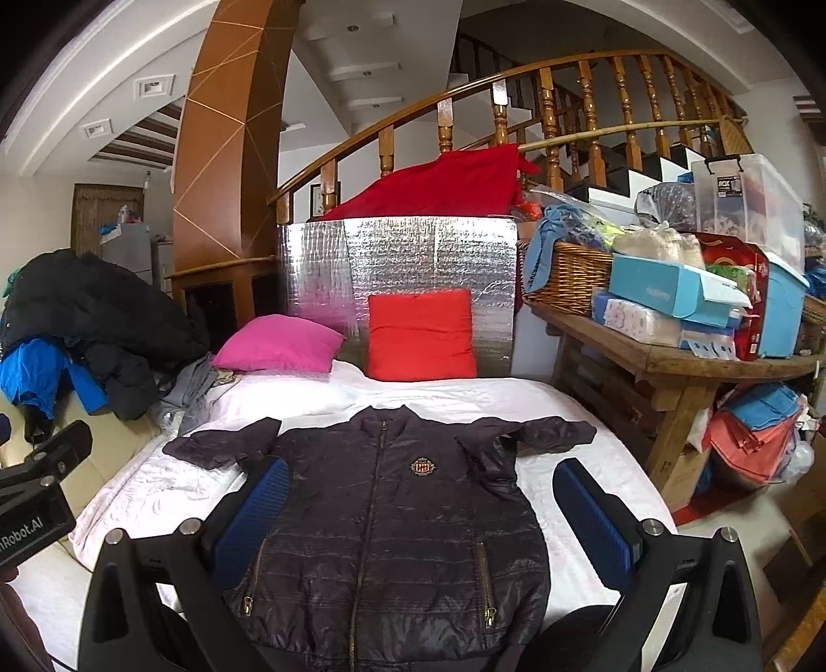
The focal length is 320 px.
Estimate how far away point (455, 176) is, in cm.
110.0
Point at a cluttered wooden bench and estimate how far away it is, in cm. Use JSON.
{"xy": [671, 357], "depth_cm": 49.6}
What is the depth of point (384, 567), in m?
0.365
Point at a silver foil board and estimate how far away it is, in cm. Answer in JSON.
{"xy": [403, 259], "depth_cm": 121.3}
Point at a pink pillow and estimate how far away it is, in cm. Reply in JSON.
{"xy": [279, 344], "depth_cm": 87.2}
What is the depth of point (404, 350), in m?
1.133
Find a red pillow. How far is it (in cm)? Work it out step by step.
Location: (421, 341)
Opposite edges: (368, 339), (471, 333)
Size in pixels = √((471 - 368)² + (339 - 333)²) = 103 px
True size ≈ 39.0 cm
Depth = focal length · true size / size in pixels = 320 · 39.0 / 103 = 121.2 cm
